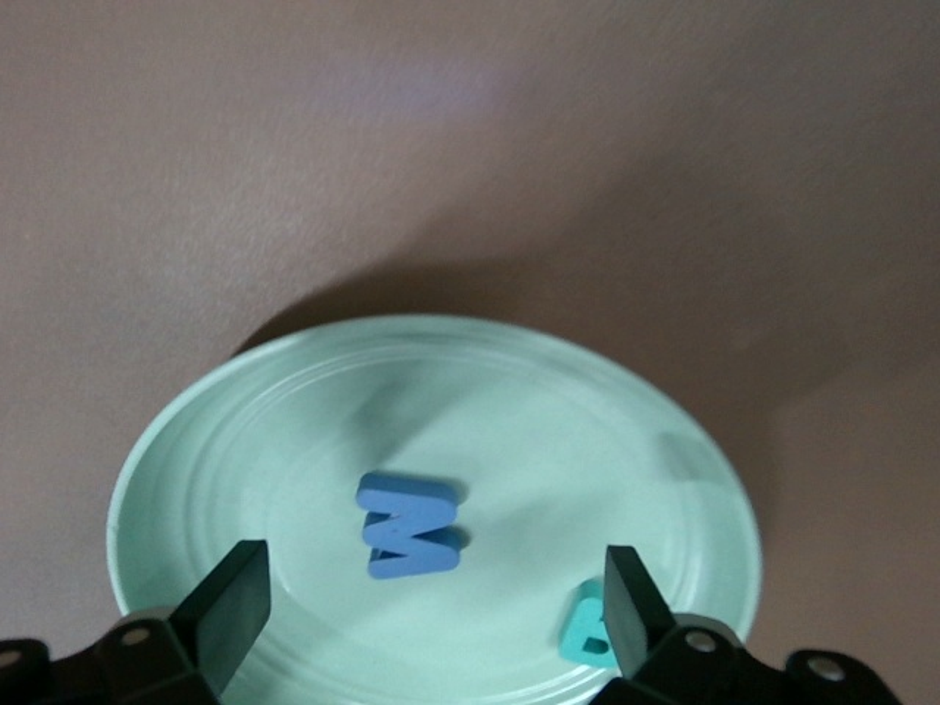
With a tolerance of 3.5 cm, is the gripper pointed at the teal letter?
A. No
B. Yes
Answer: A.
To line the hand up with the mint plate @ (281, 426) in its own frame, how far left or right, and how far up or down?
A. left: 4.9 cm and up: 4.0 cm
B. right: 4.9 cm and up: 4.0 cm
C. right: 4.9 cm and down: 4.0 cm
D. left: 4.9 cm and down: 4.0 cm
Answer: A.
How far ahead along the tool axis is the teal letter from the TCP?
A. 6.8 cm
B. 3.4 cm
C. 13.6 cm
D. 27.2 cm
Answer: B.
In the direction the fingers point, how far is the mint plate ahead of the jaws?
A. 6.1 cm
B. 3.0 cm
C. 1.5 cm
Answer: C.
